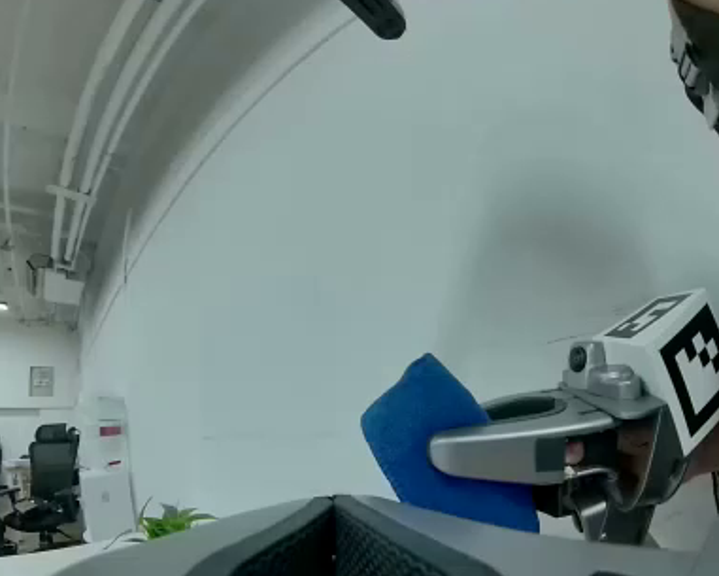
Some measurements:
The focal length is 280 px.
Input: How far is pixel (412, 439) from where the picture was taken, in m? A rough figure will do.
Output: 0.15m.
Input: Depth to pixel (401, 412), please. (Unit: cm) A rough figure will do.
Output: 16cm.
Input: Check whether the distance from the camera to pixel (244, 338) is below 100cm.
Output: Yes.
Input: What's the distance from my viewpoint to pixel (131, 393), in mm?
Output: 1233mm.
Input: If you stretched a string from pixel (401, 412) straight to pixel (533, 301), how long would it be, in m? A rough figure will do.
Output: 0.28m.
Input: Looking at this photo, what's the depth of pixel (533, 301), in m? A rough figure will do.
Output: 0.35m.
